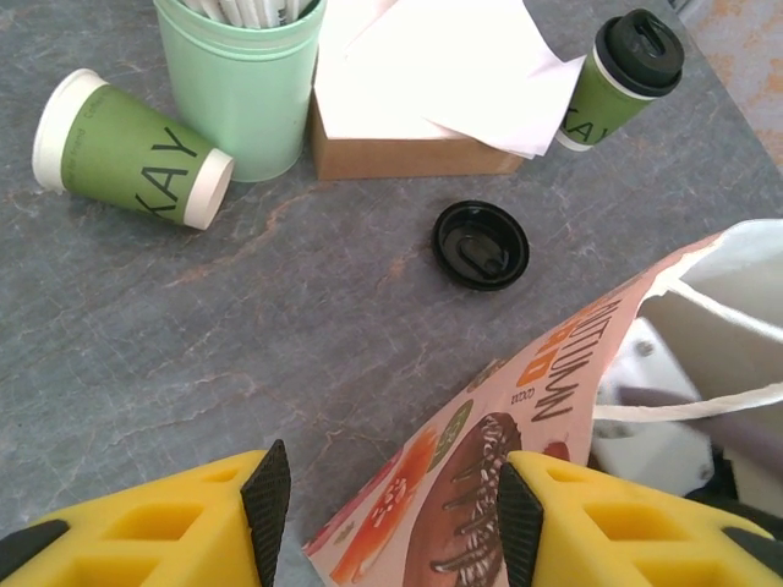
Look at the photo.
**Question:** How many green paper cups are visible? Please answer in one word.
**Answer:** Two

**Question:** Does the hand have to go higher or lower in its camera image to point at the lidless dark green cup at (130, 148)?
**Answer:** up

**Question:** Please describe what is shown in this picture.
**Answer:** A gripper with yellow and black fingers is held over a grey, stone-patterned surface on which there are green and white paper cups, a black lid, a pale green container, a brown box with white paper on top, and a printed bag with white handles.

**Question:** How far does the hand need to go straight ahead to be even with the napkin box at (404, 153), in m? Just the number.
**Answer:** 0.370

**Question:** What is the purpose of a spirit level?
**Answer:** A spirit level is used to check whether a surface is perfectly horizontal or vertical.

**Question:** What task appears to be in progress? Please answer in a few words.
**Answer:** Possibly tidying up a tabletop.

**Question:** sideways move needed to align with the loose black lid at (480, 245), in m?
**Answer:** right by 0.081

